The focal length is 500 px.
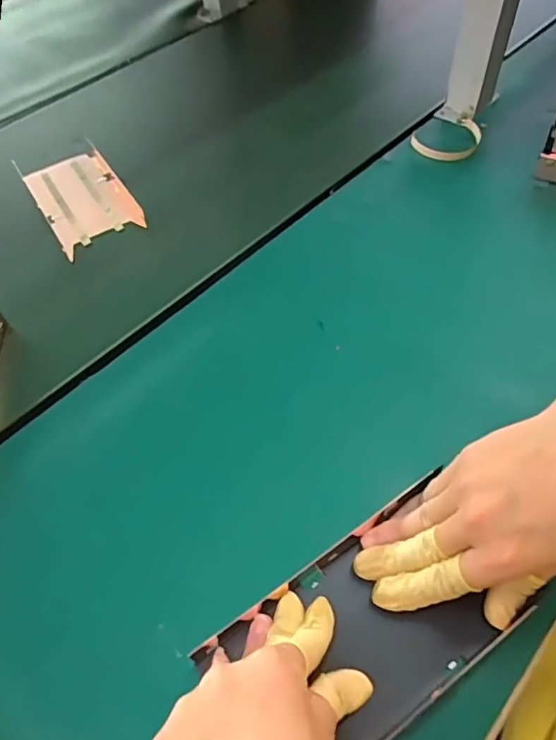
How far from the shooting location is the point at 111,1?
787 mm

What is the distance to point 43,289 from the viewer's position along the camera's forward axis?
0.473 m

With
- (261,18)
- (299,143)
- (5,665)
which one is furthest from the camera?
(261,18)

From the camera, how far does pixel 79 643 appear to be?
31.1cm

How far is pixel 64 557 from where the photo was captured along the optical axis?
13.25 inches

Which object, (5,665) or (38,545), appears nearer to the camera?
(5,665)

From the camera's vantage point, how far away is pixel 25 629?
1.000 feet

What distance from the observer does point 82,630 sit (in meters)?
0.316

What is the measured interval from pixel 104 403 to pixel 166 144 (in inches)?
15.29

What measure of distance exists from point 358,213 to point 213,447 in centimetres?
27.3

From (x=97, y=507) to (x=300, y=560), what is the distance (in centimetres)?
14.9

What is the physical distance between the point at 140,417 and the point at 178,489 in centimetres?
6.1

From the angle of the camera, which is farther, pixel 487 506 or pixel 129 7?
pixel 129 7

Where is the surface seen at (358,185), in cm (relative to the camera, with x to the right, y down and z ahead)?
(8.2, -18.6, 50.7)

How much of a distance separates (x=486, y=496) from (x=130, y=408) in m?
0.251

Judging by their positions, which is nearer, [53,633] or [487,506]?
[487,506]

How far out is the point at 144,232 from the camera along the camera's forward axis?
1.652 feet

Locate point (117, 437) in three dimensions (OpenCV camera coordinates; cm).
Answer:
(-11.9, 5.0, 37.1)

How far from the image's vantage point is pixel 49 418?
371 millimetres

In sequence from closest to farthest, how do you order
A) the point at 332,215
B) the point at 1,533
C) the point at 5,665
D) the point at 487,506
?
1. the point at 487,506
2. the point at 5,665
3. the point at 1,533
4. the point at 332,215

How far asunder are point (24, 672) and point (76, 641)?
0.031m

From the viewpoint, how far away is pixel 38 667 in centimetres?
29.3

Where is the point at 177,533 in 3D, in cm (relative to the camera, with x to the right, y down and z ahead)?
(-7.2, 11.8, 36.2)
